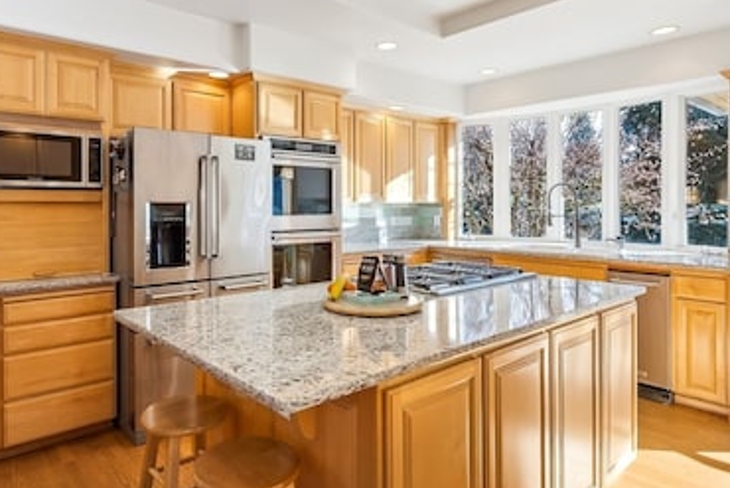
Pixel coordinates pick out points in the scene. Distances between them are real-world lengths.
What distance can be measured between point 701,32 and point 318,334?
3.68m

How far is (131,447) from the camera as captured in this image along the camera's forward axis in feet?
9.32

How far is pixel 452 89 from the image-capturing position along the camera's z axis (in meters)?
5.15

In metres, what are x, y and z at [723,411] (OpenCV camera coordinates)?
(2.10, 0.97, 3.40)

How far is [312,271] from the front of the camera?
390 cm

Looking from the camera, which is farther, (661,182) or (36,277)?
(661,182)

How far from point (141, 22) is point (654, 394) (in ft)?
13.2

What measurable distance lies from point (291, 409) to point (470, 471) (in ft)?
2.65

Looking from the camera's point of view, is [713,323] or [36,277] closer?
[36,277]

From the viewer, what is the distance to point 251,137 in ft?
11.3

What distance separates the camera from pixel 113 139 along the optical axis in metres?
3.00

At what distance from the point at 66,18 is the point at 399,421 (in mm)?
2675

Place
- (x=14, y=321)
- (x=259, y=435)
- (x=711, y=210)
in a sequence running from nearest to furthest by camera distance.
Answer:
(x=259, y=435) → (x=14, y=321) → (x=711, y=210)

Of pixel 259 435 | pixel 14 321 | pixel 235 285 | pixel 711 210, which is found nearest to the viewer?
pixel 259 435

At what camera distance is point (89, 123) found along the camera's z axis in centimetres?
293

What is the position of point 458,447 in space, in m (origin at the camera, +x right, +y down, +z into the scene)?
(0.26, 0.58, 1.61)

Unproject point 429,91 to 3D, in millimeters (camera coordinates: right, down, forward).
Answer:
(584, -1444, 4893)

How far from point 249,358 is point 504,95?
4.24 meters

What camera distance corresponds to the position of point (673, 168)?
431cm

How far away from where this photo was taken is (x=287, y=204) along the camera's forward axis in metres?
3.64

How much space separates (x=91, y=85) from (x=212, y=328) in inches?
78.5

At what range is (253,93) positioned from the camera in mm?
3409
